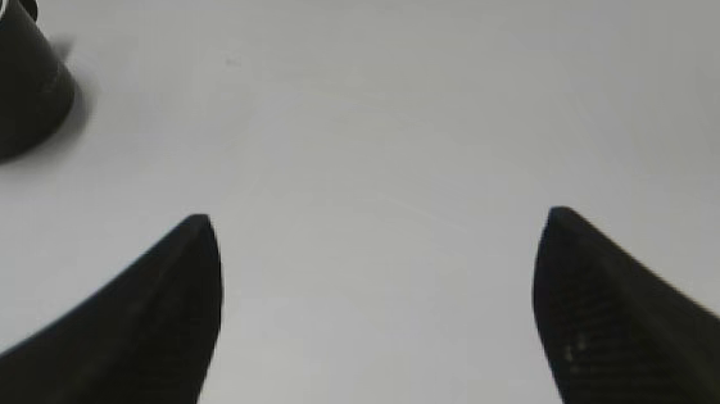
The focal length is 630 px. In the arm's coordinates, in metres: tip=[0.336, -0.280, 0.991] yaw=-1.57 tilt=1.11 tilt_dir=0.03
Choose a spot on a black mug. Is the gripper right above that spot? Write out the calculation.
Black mug: pixel (14, 78)
Going straight down, the gripper lands: below the image
Offset right in the image ≈ -0.218 m
Offset up in the image ≈ 0.204 m
Image right, in the arm's axes = (cos(yaw), sin(yaw)) = (cos(-1.57), sin(-1.57)) = (0.001, -1.000)
Image up, in the arm's axes = (-sin(yaw), cos(yaw)) = (1.000, 0.001)
Move = offset right × image right + offset up × image up = -0.218 × (0.001, -1.000) + 0.204 × (1.000, 0.001) = (0.204, 0.218) m
New position = tip + move = (0.336, -0.280) + (0.204, 0.218) = (0.540, -0.062) m
Distance to move = √(0.204² + 0.218²) = 0.299 m
Lined up (within 0.02 m)? 0.299 ≥ 0.02, so no
